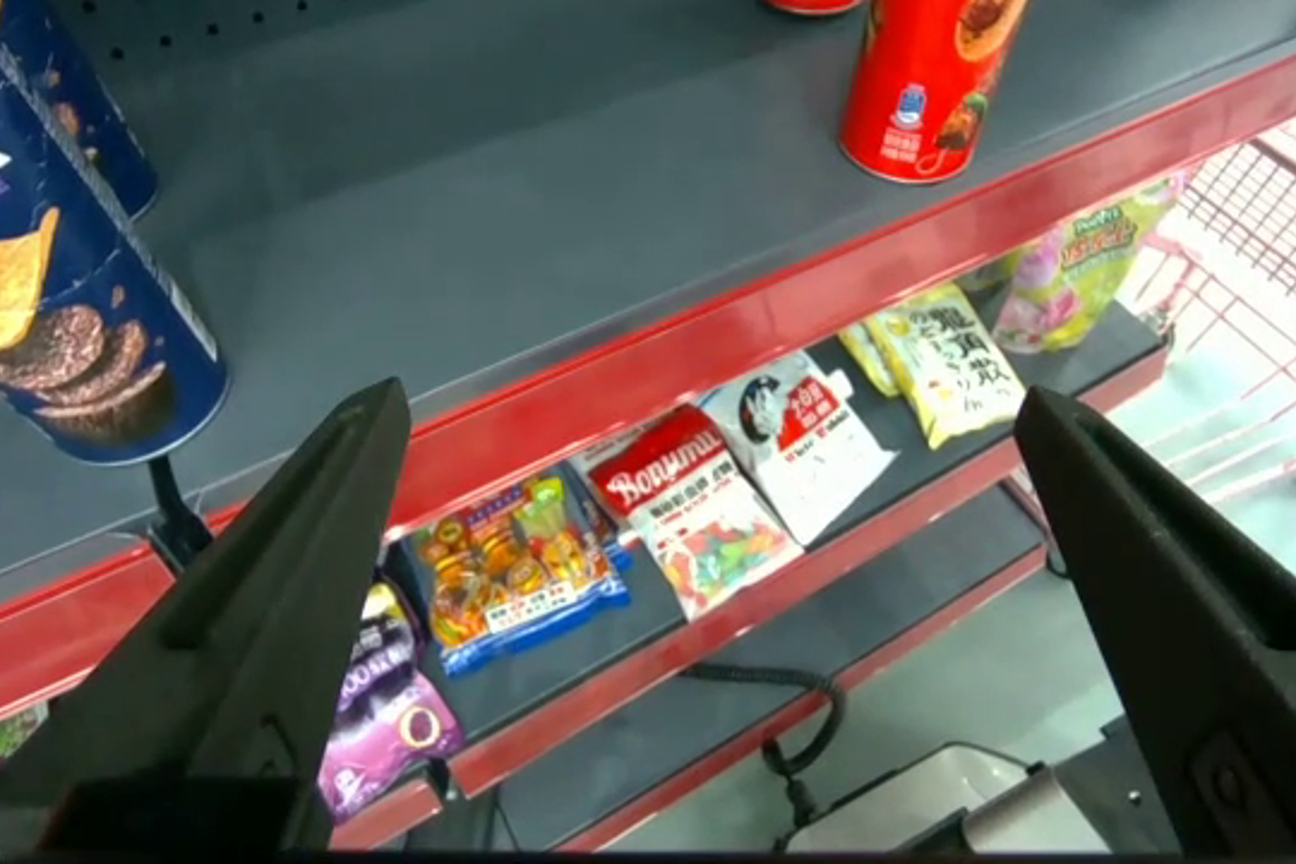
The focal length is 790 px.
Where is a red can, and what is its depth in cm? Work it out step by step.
Pixel: (934, 44)
Edge pixels: (858, 65), (986, 97)
Size in pixels = √((986 - 858)² + (97 - 65)²) = 132 px
Actual size ≈ 5.9 cm
Distance = focal length · actual size / size in pixels = 790 · 5.9 / 132 = 35.3 cm
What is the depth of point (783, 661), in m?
1.083
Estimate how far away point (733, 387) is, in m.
0.765
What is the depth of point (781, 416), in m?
0.761
